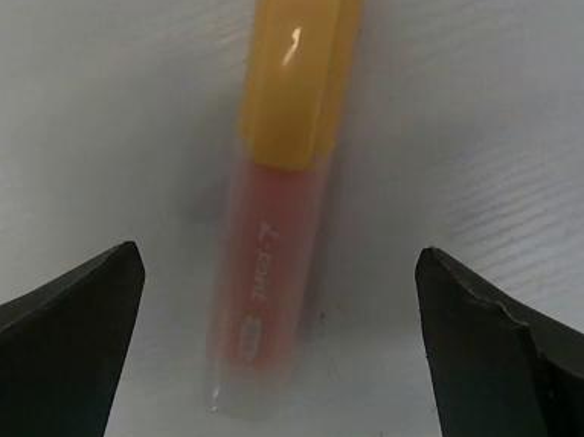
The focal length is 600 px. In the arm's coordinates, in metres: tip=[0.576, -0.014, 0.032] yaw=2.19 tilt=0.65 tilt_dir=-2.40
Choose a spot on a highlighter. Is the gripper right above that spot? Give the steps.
Highlighter: at (308, 3)
Going straight down, the gripper lands at: (278, 262)
Offset right in the picture ≈ 0.007 m
Offset up in the picture ≈ 0.061 m
Picture right, in the arm's axes = (cos(yaw), sin(yaw)) = (cos(2.19), sin(2.19)) = (-0.580, 0.814)
Picture up, in the arm's axes = (-sin(yaw), cos(yaw)) = (-0.814, -0.580)
Move = offset right * picture right + offset up * picture up = 0.007 * (-0.580, 0.814) + 0.061 * (-0.814, -0.580) = (-0.054, -0.030) m
New position = tip + move = (0.576, -0.014) + (-0.054, -0.030) = (0.522, -0.044) m
Distance to move = sqrt((-0.054)^2 + (-0.030)^2) = 0.062 m
Lined up (within 0.02 m)? 0.062 >= 0.02, so no
